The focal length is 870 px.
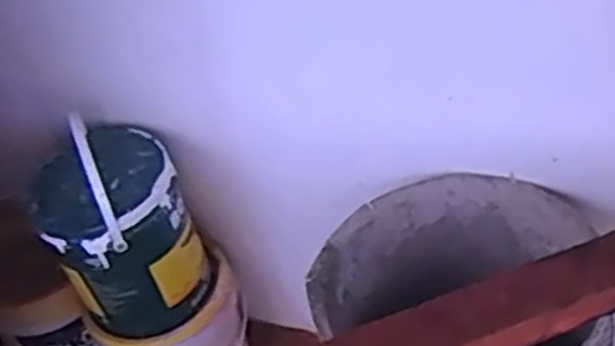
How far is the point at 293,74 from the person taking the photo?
1192 millimetres

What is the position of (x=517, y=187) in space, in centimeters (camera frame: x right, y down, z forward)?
(23.2, 1.5, 94.4)

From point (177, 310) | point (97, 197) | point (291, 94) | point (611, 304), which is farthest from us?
point (291, 94)

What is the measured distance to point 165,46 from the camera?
1097 millimetres

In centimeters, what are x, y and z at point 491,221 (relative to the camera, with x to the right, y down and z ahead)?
(21.3, 5.5, 99.3)

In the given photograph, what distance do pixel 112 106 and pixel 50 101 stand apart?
79mm

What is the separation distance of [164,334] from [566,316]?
0.591m

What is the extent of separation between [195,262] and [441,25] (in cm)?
46.0

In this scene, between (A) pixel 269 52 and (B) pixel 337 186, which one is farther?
(B) pixel 337 186

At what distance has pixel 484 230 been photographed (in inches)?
39.26

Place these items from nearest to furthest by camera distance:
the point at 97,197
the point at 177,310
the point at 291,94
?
the point at 97,197
the point at 177,310
the point at 291,94

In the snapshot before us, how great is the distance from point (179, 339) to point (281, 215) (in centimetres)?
27.2

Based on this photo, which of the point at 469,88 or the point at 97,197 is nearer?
the point at 97,197

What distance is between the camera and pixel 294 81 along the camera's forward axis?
3.944 feet

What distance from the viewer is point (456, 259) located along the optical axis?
1.005 meters

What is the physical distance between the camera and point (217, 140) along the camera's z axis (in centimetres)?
123.0

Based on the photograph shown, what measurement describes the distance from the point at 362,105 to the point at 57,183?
42.7cm

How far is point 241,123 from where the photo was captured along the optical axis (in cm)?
122.6

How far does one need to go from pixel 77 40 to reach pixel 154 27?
9.1 cm

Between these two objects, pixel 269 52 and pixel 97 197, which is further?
pixel 269 52

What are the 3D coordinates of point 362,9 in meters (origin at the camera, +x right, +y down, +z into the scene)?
(0.073, -0.214, 1.155)

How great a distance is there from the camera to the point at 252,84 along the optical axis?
1190mm

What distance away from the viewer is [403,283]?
1.001m
